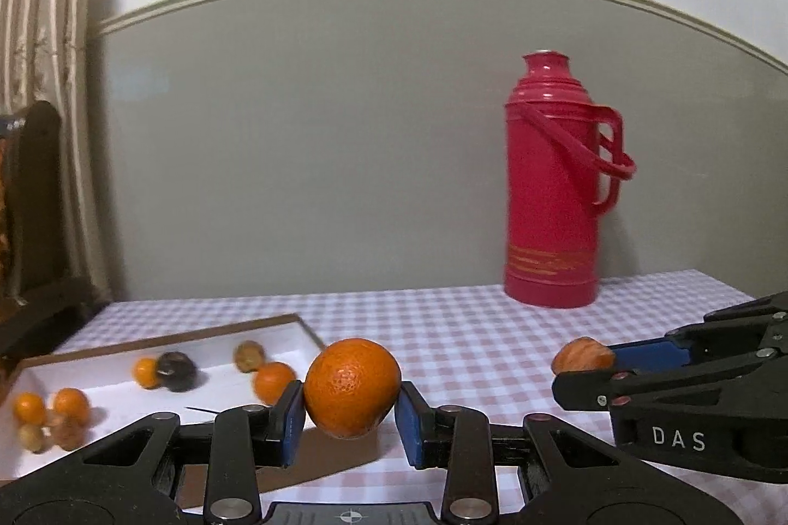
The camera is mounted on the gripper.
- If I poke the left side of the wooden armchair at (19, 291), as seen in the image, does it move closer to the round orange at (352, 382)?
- Yes.
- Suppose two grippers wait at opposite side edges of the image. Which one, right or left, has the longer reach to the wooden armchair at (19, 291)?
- Right.
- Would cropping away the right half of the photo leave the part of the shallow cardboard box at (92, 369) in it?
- Yes.
